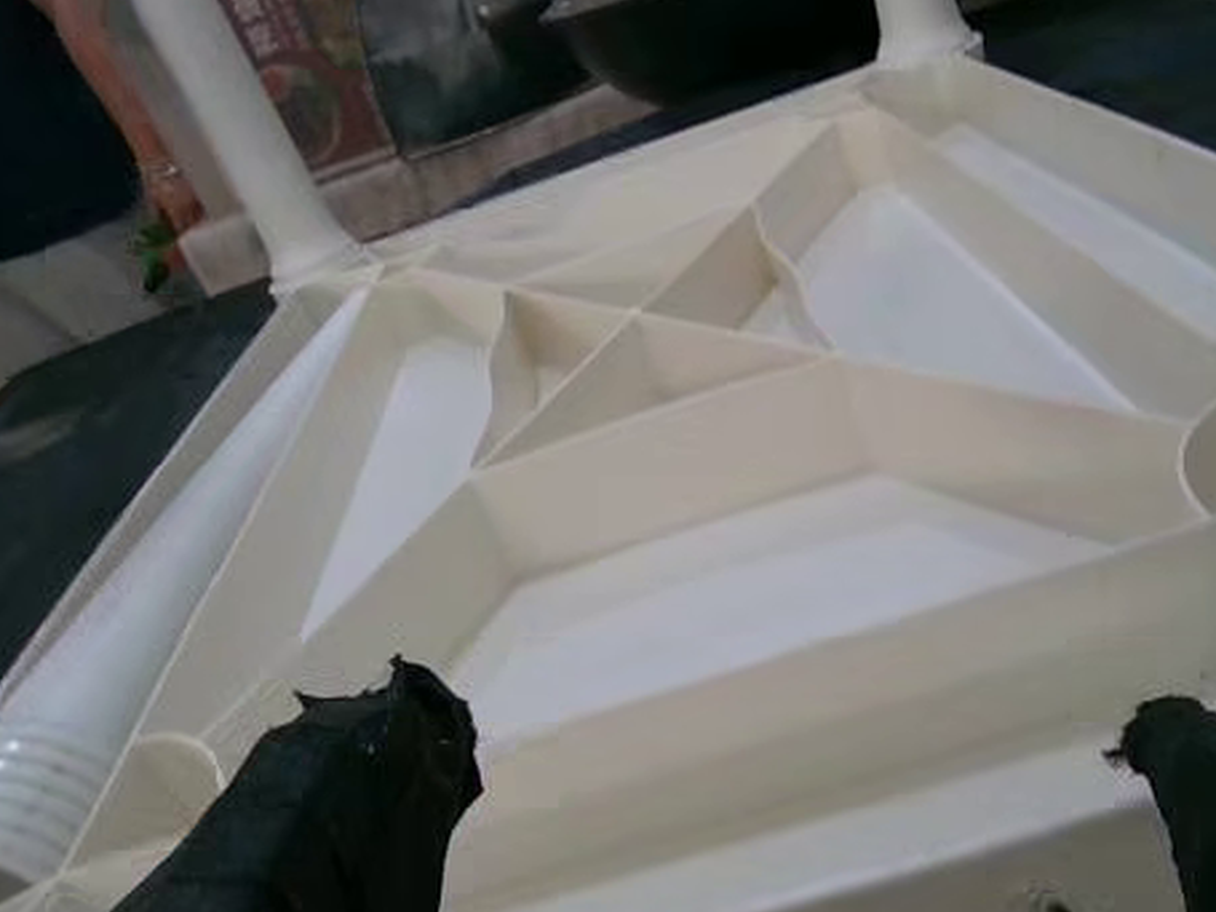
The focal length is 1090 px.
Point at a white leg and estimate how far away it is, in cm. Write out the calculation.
Pixel: (185, 25)
Edge pixels: (201, 128), (264, 91)
Size in pixels = √((264 − 201)² + (128 − 91)²) = 73 px
Physical size ≈ 3.3 cm
Distance from the camera = focal length × physical size ÷ size in pixels = 1090 × 3.3 ÷ 73 = 49.3 cm
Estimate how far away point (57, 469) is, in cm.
51.9
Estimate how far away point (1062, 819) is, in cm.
11.8
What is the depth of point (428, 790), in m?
0.09
